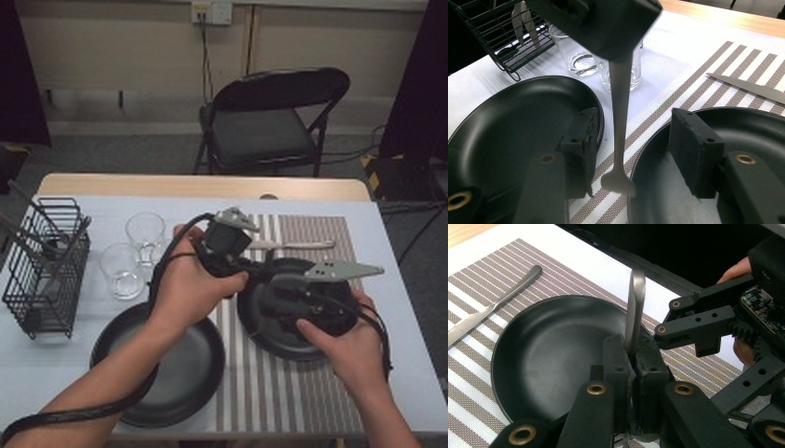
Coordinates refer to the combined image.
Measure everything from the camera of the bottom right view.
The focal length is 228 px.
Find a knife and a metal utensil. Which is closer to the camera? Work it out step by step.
Knife: pixel (474, 318), depth ≈ 30.4 cm
Metal utensil: pixel (635, 303), depth ≈ 8.1 cm
Depths: 8.1 < 30.4
Answer: metal utensil
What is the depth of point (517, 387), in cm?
25.8
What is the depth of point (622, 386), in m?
0.08
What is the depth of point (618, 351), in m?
0.10
